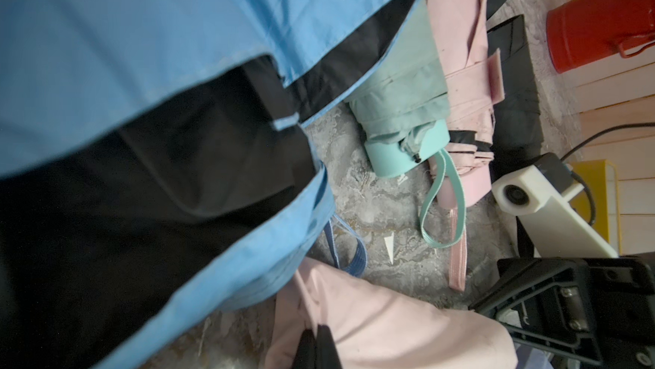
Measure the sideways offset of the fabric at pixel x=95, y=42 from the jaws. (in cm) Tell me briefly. Just about 3 centimetres left.
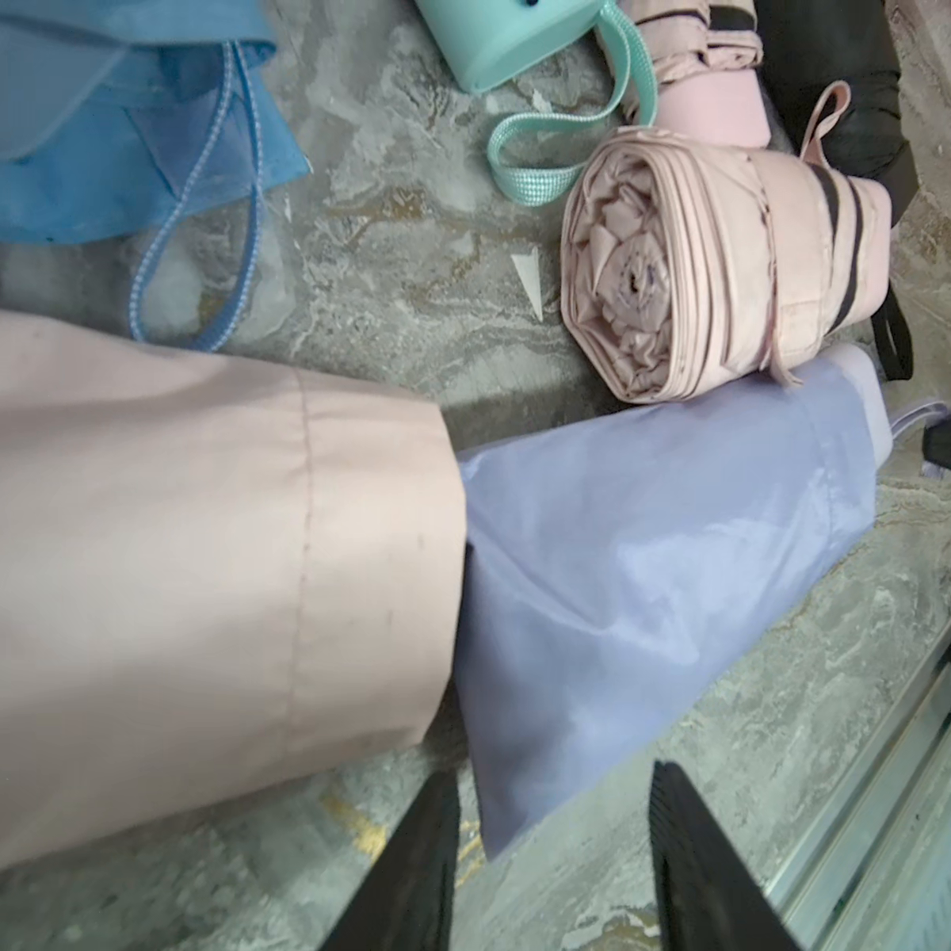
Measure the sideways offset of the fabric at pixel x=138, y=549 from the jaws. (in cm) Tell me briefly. Just about 6 centimetres left.
